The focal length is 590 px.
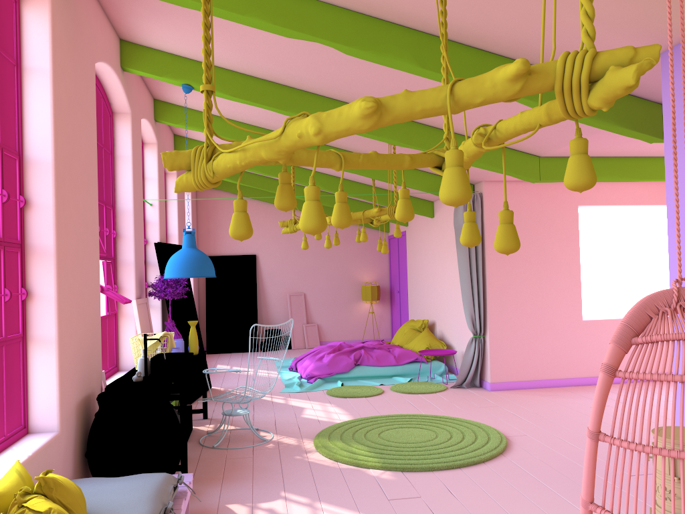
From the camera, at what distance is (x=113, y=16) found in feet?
17.9

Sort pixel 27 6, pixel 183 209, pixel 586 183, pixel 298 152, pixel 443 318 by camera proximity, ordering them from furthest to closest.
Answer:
pixel 183 209, pixel 443 318, pixel 27 6, pixel 298 152, pixel 586 183

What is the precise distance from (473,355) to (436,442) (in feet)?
10.0

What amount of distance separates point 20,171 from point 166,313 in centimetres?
501

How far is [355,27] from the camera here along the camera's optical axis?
14.1 ft

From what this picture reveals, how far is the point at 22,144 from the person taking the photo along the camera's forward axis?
390 centimetres

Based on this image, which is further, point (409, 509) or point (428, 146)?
point (428, 146)

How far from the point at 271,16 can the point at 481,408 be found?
5138mm

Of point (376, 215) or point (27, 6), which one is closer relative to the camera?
point (27, 6)

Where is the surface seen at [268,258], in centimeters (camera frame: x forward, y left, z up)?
(1384, 172, 14)

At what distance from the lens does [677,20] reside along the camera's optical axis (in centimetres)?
349

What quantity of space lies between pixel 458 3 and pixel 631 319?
8.86ft

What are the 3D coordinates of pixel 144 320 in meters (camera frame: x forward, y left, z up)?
(6.55, 2.18, -0.63)

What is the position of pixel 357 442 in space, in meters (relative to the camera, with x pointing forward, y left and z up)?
(5.77, -0.15, -1.74)

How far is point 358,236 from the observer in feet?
28.3

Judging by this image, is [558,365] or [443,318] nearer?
[558,365]

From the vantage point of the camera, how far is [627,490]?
1.78 meters

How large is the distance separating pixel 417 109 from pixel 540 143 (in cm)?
476

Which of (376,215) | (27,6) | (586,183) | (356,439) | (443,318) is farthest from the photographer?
(443,318)

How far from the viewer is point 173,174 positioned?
1028cm

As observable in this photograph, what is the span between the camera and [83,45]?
15.4 ft

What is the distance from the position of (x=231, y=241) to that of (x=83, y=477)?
960 cm

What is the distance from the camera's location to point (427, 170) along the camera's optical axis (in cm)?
847
